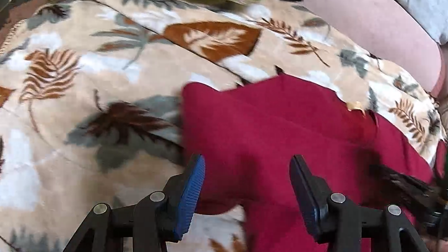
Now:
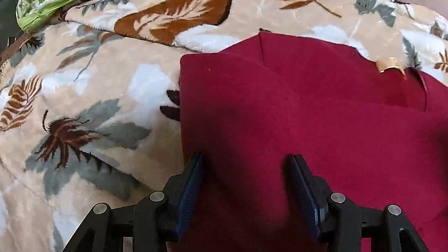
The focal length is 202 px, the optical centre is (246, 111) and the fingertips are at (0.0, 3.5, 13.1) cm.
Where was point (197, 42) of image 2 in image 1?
[238, 68]
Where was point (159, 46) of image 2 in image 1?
[208, 63]
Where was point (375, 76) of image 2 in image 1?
[344, 114]
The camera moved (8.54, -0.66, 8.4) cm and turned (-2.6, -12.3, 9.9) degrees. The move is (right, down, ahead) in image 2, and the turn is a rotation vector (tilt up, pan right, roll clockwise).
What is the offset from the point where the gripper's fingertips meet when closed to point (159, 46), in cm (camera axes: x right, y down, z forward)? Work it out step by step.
Match in image 1: (208, 63)
Lens distortion: too large to triangulate
Depth ≈ 19.2 cm
Right of the camera ≈ -9.2 cm
Down from the camera ≈ -6.9 cm
Offset = (right, down, depth) - fingertips = (-9.2, -6.9, 19.2) - (0.0, 3.5, 13.1) = (-9.2, -10.4, 6.1) cm
Between the fingers? no
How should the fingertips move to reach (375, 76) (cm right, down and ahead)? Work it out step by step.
Match in image 1: (344, 114)
Lens distortion: too large to triangulate
Depth ≈ 17.8 cm
Right of the camera ≈ 13.6 cm
Down from the camera ≈ -3.7 cm
Offset = (right, down, depth) - fingertips = (13.6, -3.7, 17.8) - (0.0, 3.5, 13.1) = (13.6, -7.2, 4.7) cm
Between the fingers? no
